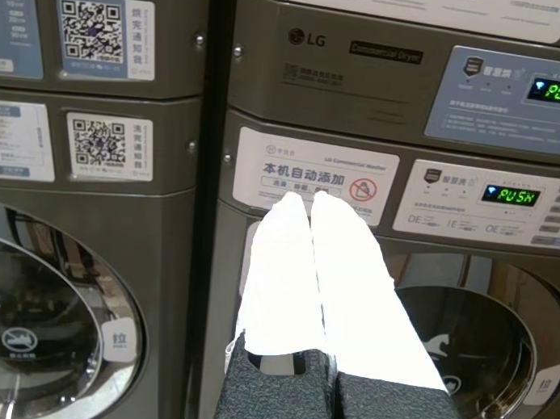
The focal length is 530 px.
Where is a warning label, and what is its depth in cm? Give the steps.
Location: (283, 164)
Edges: (236, 164), (389, 193)
Apparent size = √((389 - 236)² + (193 - 164)²) = 156 px
Actual size ≈ 19.0 cm
Distance = focal length · actual size / apparent size = 530 · 19.0 / 156 = 64.6 cm
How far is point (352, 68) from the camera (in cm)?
56.1
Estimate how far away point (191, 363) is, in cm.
96.3
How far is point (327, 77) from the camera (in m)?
0.57
